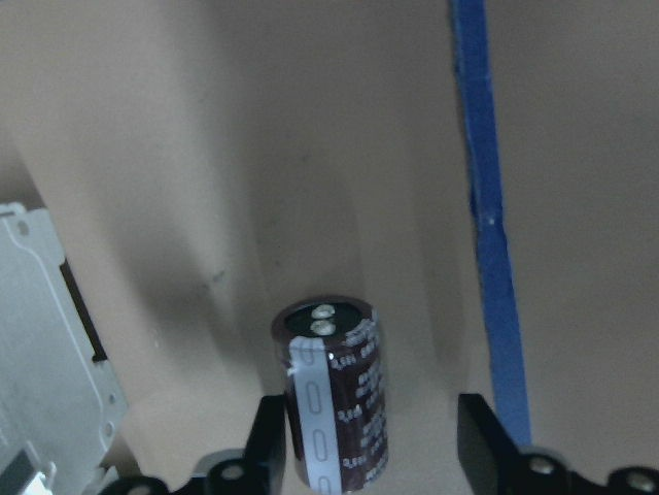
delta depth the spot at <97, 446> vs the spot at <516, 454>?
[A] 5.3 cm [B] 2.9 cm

[B] 2.9 cm

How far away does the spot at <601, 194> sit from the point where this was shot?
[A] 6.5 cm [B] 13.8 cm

[B] 13.8 cm

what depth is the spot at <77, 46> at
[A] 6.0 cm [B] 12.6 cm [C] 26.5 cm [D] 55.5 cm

[B] 12.6 cm

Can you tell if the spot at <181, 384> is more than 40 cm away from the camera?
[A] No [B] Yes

[A] No

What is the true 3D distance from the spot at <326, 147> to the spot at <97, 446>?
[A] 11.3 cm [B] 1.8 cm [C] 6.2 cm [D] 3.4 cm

[A] 11.3 cm

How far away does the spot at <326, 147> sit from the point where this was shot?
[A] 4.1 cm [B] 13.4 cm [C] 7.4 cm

[B] 13.4 cm

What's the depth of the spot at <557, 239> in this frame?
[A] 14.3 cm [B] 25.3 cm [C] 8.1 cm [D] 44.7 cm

[A] 14.3 cm

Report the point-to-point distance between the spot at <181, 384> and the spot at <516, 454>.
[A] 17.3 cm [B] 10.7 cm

[B] 10.7 cm

